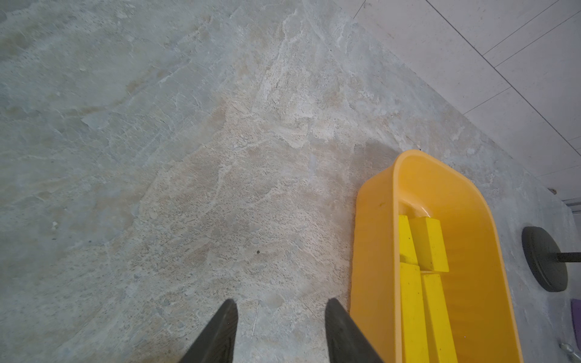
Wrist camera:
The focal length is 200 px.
**How far is the tub at pixel (374,252) beyond where the jaws currently end, along the gripper axis? Answer in m.**
0.079 m

**Would the tool's pointing direction hit within 0.046 m of the tub at pixel (374,252)? Write 1 for yes and 0 for no.**
0

